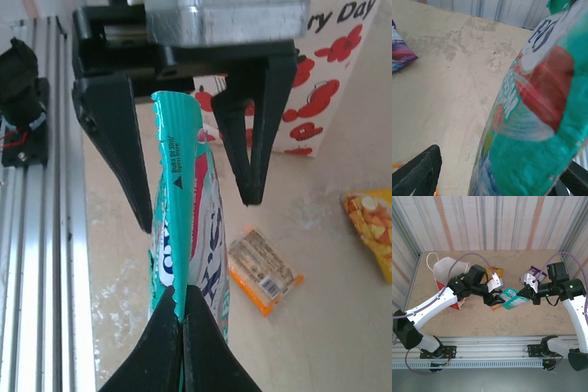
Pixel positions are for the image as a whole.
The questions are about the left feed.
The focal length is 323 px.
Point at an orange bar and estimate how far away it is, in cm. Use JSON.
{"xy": [265, 271], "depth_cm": 39.9}
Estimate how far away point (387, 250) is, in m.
0.409
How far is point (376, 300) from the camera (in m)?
0.394
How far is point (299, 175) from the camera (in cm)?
49.0
